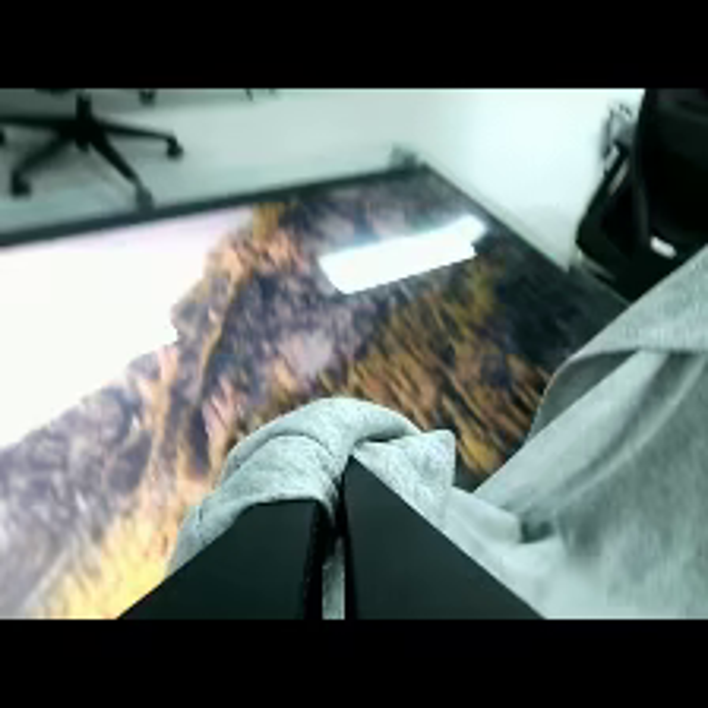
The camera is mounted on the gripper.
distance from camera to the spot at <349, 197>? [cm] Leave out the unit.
129.6
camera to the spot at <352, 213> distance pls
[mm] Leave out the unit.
1262
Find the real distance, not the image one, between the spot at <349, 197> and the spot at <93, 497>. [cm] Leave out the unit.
72.1
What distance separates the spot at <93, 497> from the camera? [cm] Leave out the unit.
78.3
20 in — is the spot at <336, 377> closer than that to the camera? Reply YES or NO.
NO
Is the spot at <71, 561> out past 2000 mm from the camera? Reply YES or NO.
NO
